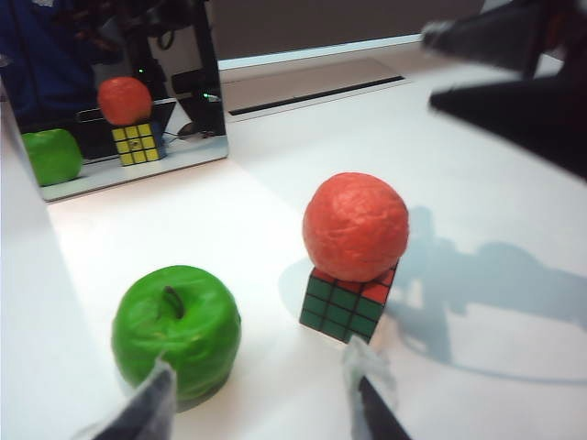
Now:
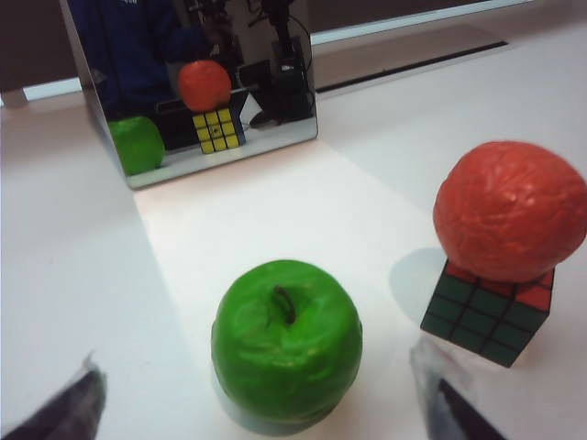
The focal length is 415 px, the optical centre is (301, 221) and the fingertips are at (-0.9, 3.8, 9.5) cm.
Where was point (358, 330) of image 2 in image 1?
[235, 321]
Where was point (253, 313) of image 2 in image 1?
[146, 308]
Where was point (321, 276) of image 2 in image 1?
[208, 278]
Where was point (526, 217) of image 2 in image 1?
[357, 232]
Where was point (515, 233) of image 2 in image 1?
[350, 243]
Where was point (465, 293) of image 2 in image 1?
[327, 292]
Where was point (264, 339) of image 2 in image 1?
[154, 330]
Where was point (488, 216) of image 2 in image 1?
[332, 231]
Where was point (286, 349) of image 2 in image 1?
[172, 337]
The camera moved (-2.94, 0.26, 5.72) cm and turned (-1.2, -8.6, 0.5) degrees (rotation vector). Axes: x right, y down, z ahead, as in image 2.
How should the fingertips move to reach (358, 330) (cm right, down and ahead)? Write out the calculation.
In image 1: (235, 321)
Lens distortion: small
With the camera's turn undone = (235, 321) rotated by (1.2, 8.6, -0.5) degrees = (299, 311)
Shift in x = 299 − 358 = -59 px
Pixels from centre = 299 − 301 = -2 px
Depth = (focal length × move right − pixels from centre × move ahead) ÷ shift = (415 × (-2.94) − (-2) × 5.72) ÷ (-59) = (-1220.1 − (-11.44)) ÷ (-59) = -1208.66 ÷ (-59) = 20.5 cm
Right of the camera = (x − centre x) × depth ÷ focal length = (358 − 301) × 20.5 ÷ 415 = 2.8 cm
Down from the camera = (y − centre y) × depth ÷ focal length = (330 − 221) × 20.5 ÷ 415 = 5.4 cm
Offset = (right, down, depth) − fingertips = (2.8, 5.4, 20.5) − (-0.9, 3.8, 9.5) = (3.7, 1.6, 11.0) cm
Between the fingers? no
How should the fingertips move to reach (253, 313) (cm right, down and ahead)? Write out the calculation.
In image 1: (146, 308)
Lens distortion: small
With the camera's turn undone = (146, 308) rotated by (1.2, 8.6, -0.5) degrees = (215, 296)
Shift in x = 215 − 253 = -38 px
Pixels from centre = 215 − 301 = -86 px
Depth = (focal length × move right − pixels from centre × move ahead) ÷ shift = (415 × (-2.94) − (-86) × 5.72) ÷ (-38) = (-1220.1 − (-491.92)) ÷ (-38) = -728.18 ÷ (-38) = 19.2 cm
Right of the camera = (x − centre x) × depth ÷ focal length = (253 − 301) × 19.2 ÷ 415 = -2.2 cm
Down from the camera = (y − centre y) × depth ÷ focal length = (313 − 221) × 19.2 ÷ 415 = 4.3 cm
Offset = (right, down, depth) − fingertips = (-2.2, 4.3, 19.2) − (-0.9, 3.8, 9.5) = (-1.3, 0.5, 9.7) cm
Between the fingers? no
